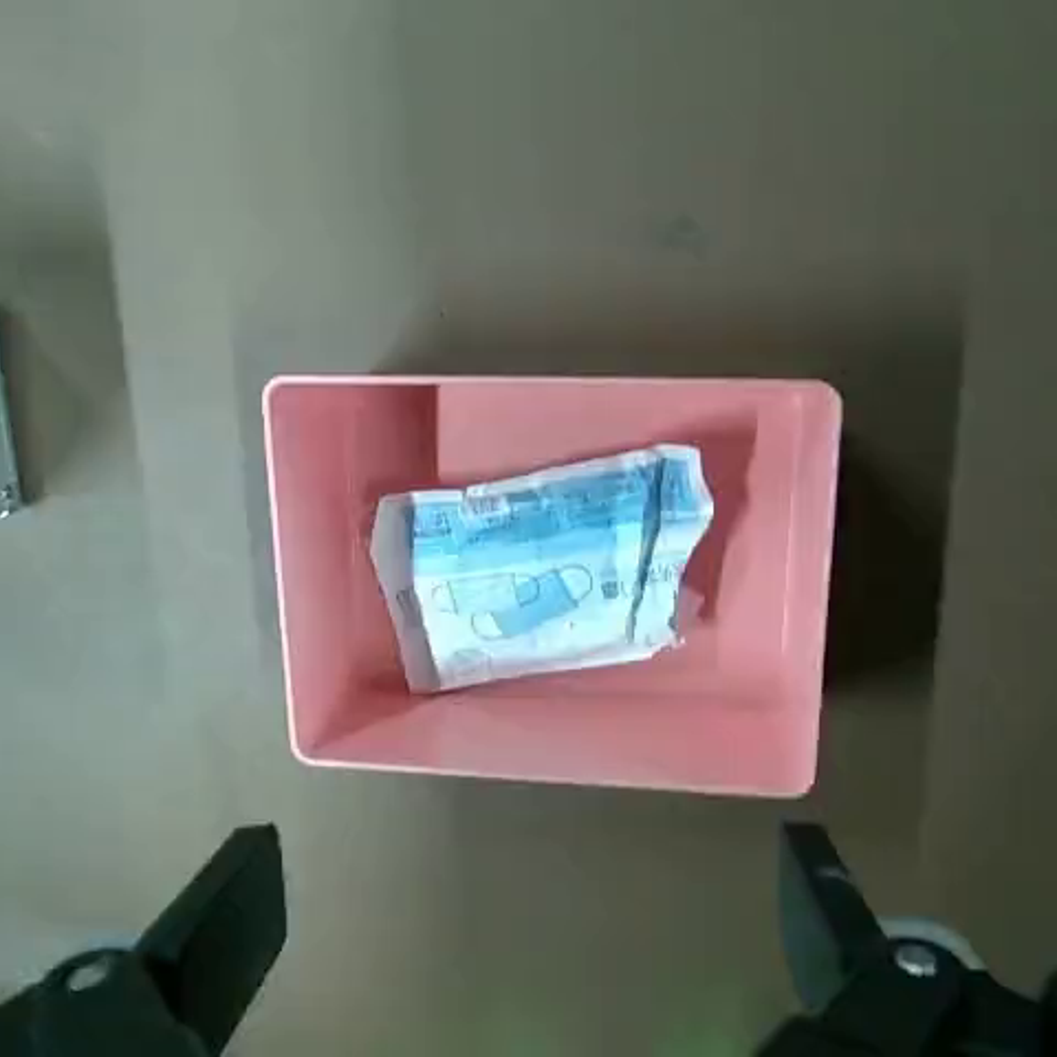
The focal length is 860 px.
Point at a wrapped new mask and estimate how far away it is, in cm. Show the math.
Pixel: (549, 569)
Edges: (388, 601), (695, 544)
Span in pixels = √((695 − 388)² + (601 − 544)²) = 312 px
True span ≈ 21.7 cm
Distance = focal length × true span ÷ span in pixels = 860 × 21.7 ÷ 312 = 59.8 cm
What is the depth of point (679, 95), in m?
0.515
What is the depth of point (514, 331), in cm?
56.1
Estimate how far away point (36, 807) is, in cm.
69.4
